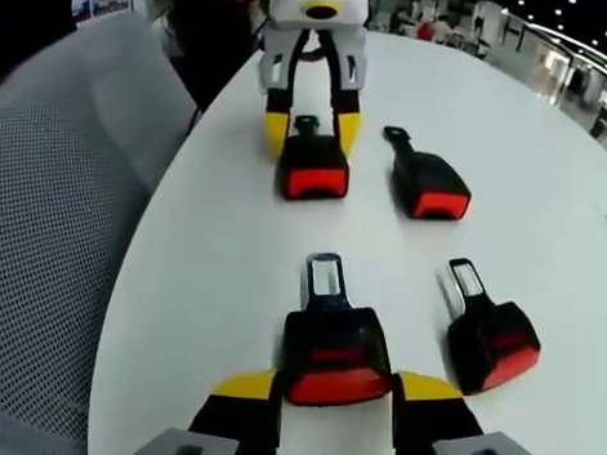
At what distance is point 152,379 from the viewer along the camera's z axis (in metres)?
0.13

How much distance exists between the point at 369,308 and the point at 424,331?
0.162 feet

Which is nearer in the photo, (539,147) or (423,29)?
(539,147)

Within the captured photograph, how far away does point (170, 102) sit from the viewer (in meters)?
0.33

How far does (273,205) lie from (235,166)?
0.07m

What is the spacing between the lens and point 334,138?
0.803 feet

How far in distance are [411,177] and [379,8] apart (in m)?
5.85

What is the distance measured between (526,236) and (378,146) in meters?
0.18

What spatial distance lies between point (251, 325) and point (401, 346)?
3.50 inches

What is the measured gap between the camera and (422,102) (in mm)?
400

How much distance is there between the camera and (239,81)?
457 mm

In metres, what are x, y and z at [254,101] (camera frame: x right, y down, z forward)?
(-0.077, -0.191, 0.380)

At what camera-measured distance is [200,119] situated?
1.136 ft

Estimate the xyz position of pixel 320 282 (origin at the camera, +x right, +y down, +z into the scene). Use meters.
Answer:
(0.010, 0.034, 0.164)

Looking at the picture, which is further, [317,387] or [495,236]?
[495,236]

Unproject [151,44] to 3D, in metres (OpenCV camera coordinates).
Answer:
(-0.216, -0.253, 0.272)

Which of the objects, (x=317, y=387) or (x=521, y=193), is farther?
(x=521, y=193)

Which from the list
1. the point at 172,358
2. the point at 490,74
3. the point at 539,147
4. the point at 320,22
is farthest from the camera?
the point at 490,74

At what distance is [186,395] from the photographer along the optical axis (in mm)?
122

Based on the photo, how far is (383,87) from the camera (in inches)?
17.31

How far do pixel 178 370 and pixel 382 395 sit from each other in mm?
112

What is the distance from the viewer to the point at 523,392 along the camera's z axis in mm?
108

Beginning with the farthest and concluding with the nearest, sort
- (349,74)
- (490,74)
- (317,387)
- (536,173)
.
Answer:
(490,74) → (536,173) → (349,74) → (317,387)
